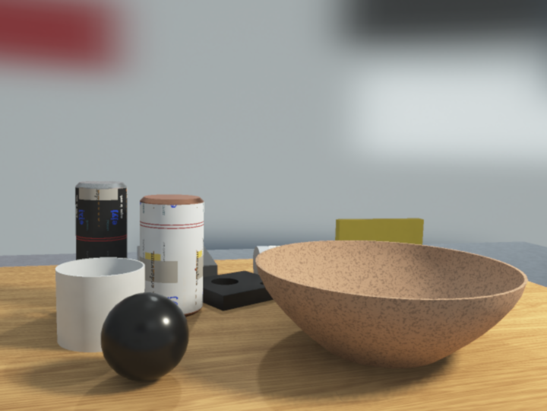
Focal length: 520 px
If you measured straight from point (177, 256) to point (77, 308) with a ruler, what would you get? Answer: 115 millimetres
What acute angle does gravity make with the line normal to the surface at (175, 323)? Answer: 62 deg
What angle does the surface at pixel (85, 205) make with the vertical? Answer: 0 deg
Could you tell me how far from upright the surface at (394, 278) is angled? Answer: 40 deg
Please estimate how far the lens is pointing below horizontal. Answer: 6 deg
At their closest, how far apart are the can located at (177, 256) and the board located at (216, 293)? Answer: 9 millimetres
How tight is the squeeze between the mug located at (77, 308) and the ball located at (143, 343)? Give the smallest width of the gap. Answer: 32 millimetres
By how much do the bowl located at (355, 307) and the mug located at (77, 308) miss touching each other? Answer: 102 millimetres
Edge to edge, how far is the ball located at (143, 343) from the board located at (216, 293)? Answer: 141 millimetres
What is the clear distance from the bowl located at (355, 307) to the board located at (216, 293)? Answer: 67 millimetres
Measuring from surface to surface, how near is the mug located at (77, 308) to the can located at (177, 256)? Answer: 25 millimetres
